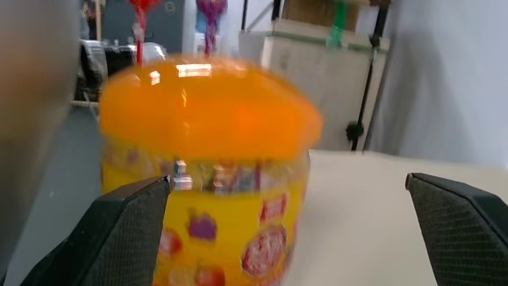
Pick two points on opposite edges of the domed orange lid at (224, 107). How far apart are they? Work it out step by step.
Actual size ≈ 12.5 cm
Endpoints: (100, 107), (313, 107)
Apparent size = 313 - 100 = 213 px
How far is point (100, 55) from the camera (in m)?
0.348
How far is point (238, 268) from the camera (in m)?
0.204
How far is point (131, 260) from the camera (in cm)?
7.3
